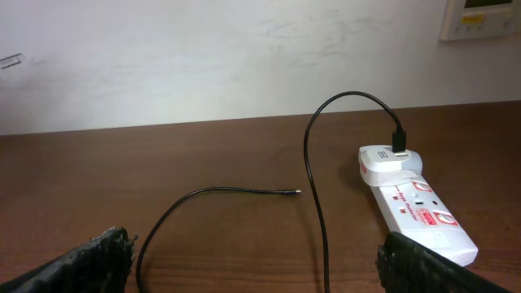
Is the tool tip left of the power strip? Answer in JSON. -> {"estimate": true}
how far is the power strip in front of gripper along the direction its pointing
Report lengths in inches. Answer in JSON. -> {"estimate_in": 6.1}
